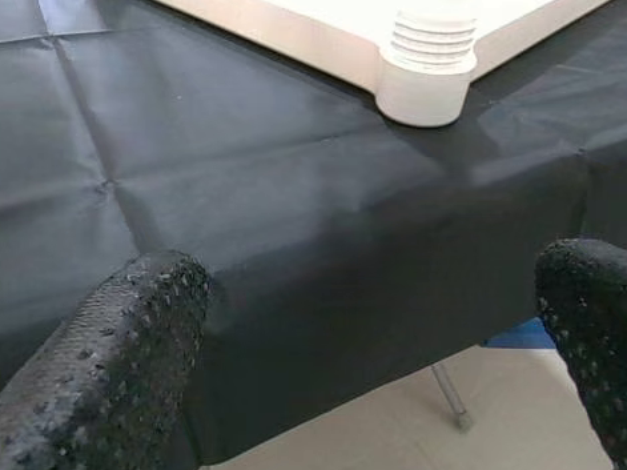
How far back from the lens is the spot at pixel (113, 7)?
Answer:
41 centimetres.
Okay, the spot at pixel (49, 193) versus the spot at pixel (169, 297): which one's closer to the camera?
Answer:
The spot at pixel (169, 297).
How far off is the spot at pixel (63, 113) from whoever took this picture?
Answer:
29 centimetres.
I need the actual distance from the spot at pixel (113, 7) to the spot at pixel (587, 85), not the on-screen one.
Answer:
34 centimetres.
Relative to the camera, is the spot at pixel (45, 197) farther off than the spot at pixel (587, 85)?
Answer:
No.
